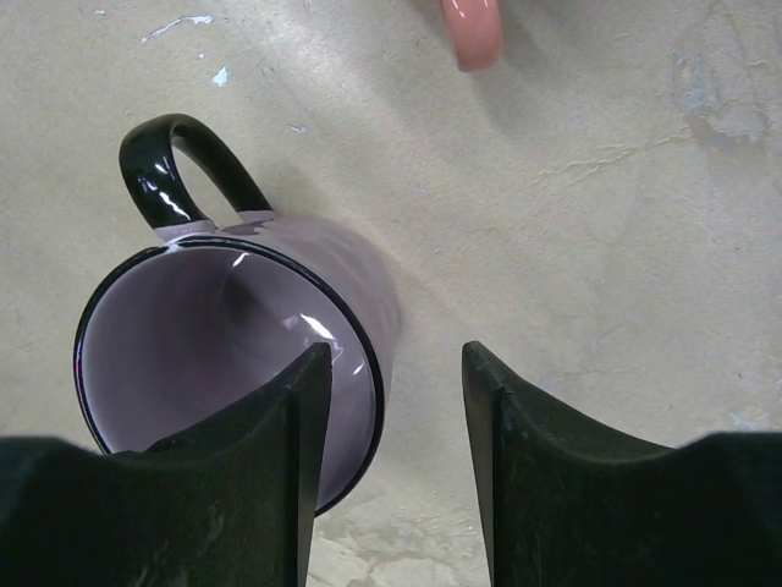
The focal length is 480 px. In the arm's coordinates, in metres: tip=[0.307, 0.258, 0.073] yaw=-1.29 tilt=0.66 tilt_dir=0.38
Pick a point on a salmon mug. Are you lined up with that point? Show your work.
Salmon mug: pixel (473, 23)
Where the gripper would land if lowered vertically: (395, 350)
Error right in the image: about 0.022 m
Error up in the image: about 0.090 m
Image right, in the arm's axes = (cos(yaw), sin(yaw)) = (cos(-1.29), sin(-1.29)) = (0.277, -0.961)
Image up, in the arm's axes = (-sin(yaw), cos(yaw)) = (0.961, 0.277)
Move = error right * image right + error up * image up = 0.022 * (0.277, -0.961) + 0.090 * (0.961, 0.277) = (0.093, 0.004) m
Target = tip + move = (0.307, 0.258) + (0.093, 0.004) = (0.400, 0.262) m
Distance to move = sqrt(0.093^2 + 0.004^2) = 0.093 m
Lined up (within 0.02 m)? 0.093 >= 0.02, so no
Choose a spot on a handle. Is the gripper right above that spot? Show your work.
Handle: pixel (155, 186)
Where the gripper would land if lowered vertically: (395, 350)
Error right in the image: about -0.062 m
Error up in the image: about 0.050 m
Image right, in the arm's axes = (cos(yaw), sin(yaw)) = (cos(-1.29), sin(-1.29)) = (0.277, -0.961)
Image up, in the arm's axes = (-sin(yaw), cos(yaw)) = (0.961, 0.277)
Move = error right * image right + error up * image up = -0.062 * (0.277, -0.961) + 0.050 * (0.961, 0.277) = (0.031, 0.073) m
Target = tip + move = (0.307, 0.258) + (0.031, 0.073) = (0.338, 0.331) m
Distance to move = sqrt(0.031^2 + 0.073^2) = 0.079 m
Lined up (within 0.02 m)? 0.079 >= 0.02, so no
